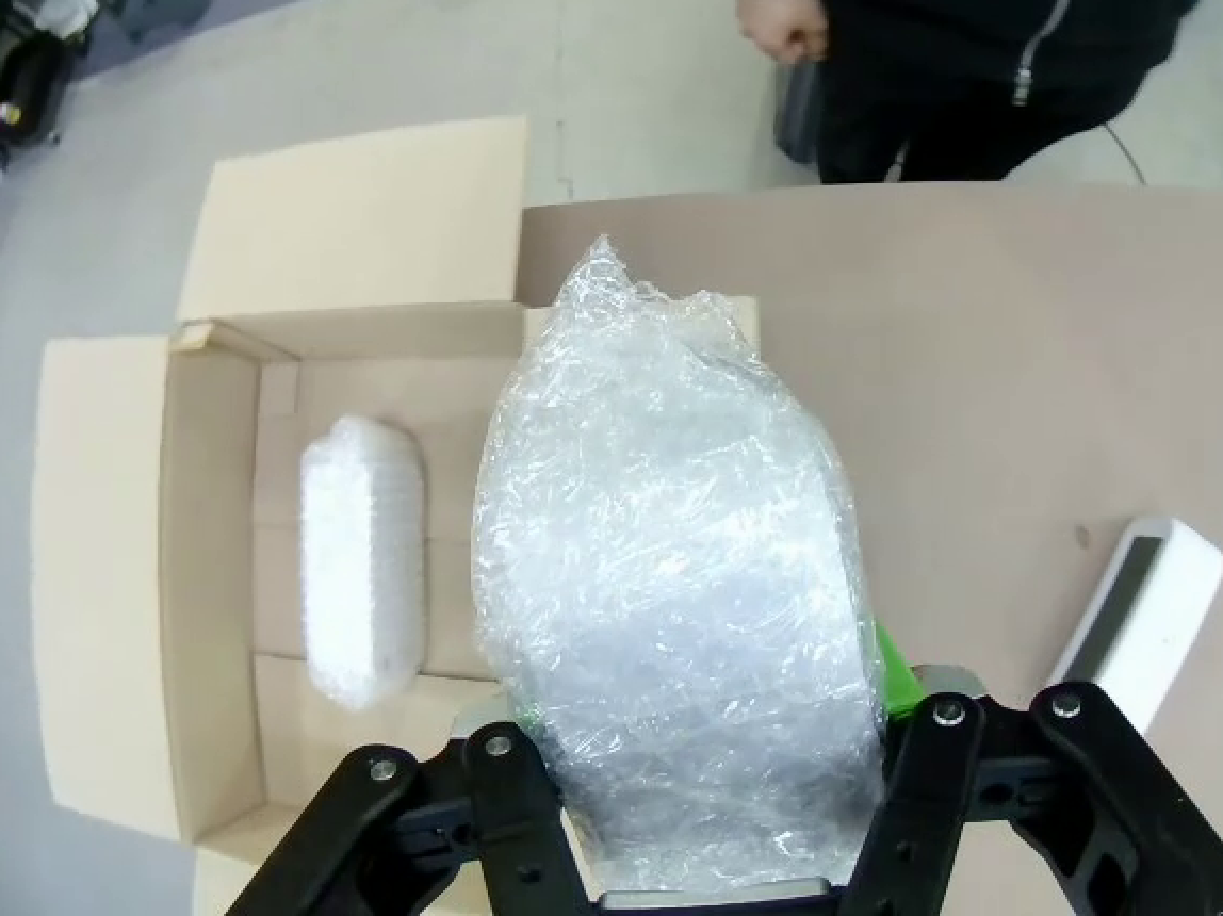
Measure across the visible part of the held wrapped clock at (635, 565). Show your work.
Physical span ≈ 5.2 cm
Opposite edges: (473, 577), (857, 549)
Span in the image = √((857 − 473)² + (577 − 549)²) = 385 px
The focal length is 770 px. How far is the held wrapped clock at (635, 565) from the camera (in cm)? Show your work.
Depth = focal length × physical span / span in the image = 770 × 5.2 / 385 = 10.4 cm
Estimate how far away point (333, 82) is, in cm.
159.4
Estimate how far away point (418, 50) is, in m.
1.574
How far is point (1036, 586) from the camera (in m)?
0.444
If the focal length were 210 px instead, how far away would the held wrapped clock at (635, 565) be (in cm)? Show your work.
Depth = focal length × physical span / span in the image = 210 × 5.2 / 385 = 2.8 cm
